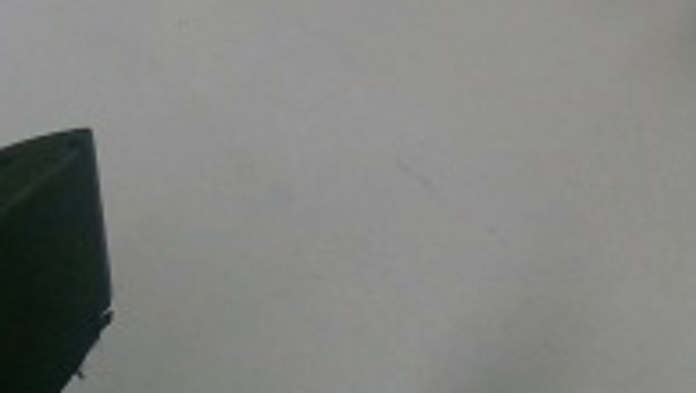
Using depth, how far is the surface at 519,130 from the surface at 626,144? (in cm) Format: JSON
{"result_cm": 3.6}
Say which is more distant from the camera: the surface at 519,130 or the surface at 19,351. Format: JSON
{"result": "surface at 519,130"}
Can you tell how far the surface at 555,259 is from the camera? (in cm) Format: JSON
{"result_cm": 20.3}
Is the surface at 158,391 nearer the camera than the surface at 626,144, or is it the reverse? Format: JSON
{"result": "surface at 158,391"}
